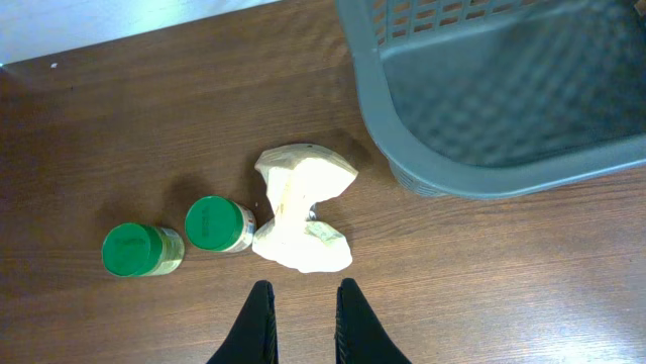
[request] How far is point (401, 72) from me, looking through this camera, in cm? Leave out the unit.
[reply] 47.5
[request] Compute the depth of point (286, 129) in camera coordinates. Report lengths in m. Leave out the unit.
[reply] 0.501
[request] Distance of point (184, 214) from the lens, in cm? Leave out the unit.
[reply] 49.1
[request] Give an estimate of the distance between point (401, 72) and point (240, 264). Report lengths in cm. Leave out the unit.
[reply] 35.9
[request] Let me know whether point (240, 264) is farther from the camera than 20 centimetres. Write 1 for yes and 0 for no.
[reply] 1
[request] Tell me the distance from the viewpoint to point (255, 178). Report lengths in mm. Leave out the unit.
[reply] 489
